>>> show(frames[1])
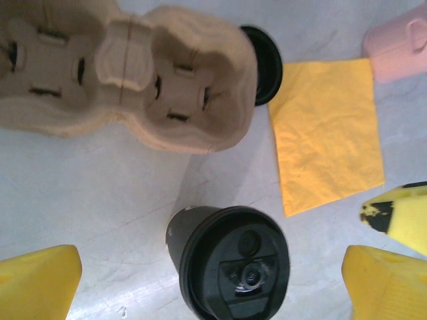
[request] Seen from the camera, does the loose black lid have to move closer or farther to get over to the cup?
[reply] closer
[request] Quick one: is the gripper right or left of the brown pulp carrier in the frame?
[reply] right
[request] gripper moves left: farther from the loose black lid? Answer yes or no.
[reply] Yes.
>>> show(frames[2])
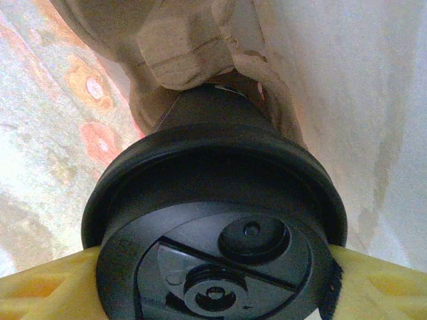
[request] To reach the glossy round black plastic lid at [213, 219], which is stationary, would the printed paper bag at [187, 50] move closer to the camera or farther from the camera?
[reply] closer
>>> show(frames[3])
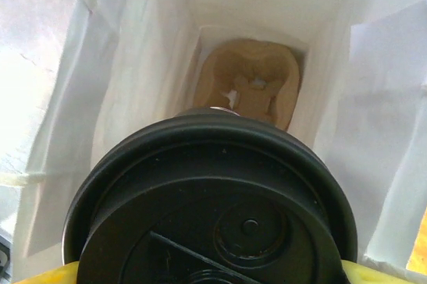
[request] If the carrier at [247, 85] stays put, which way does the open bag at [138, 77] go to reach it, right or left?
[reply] right
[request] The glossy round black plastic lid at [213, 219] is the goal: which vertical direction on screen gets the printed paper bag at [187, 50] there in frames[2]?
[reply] down
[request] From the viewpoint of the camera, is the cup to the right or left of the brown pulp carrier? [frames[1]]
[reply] right
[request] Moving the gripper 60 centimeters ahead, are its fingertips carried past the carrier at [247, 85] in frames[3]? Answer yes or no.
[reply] Yes.
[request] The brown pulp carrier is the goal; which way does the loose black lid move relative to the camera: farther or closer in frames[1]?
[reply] closer
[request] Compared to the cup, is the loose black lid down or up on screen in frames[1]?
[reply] up
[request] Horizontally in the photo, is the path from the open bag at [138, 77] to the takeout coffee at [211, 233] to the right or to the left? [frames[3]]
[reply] right
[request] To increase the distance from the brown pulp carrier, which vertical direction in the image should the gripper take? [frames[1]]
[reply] down
